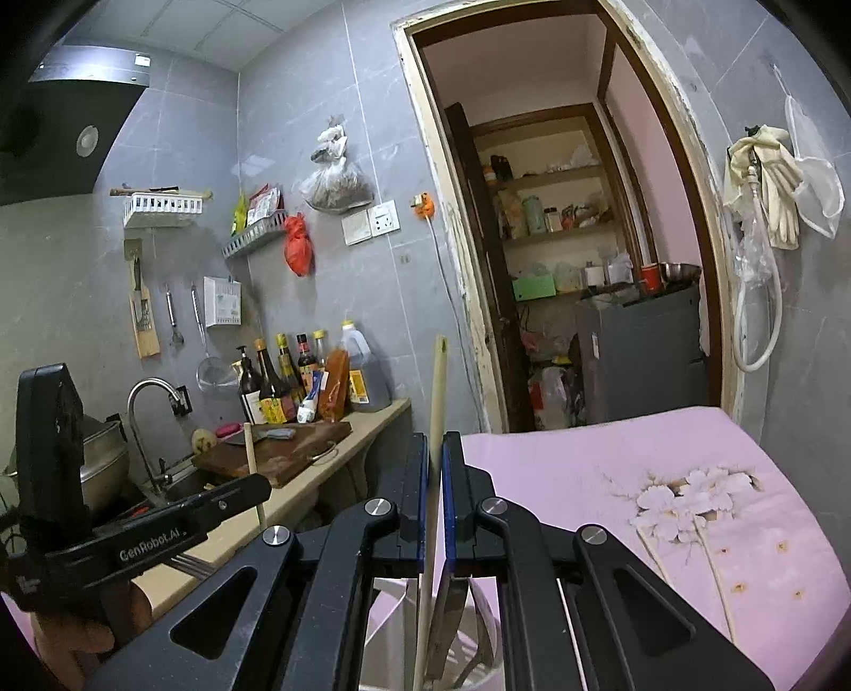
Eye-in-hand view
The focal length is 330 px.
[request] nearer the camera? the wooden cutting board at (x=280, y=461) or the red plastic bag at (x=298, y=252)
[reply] wooden cutting board
